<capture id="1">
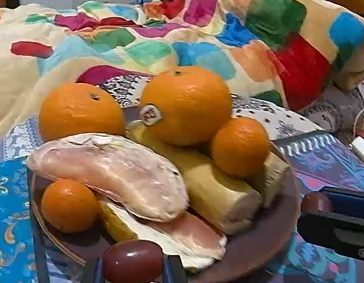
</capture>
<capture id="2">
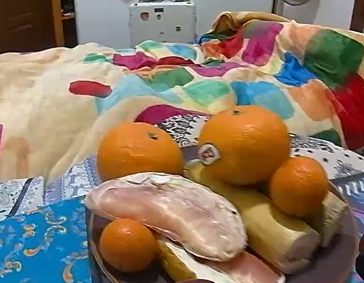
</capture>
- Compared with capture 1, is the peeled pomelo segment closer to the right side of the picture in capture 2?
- Yes.
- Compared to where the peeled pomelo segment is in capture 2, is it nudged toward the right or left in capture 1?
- Left.
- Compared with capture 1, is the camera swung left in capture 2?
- Yes.
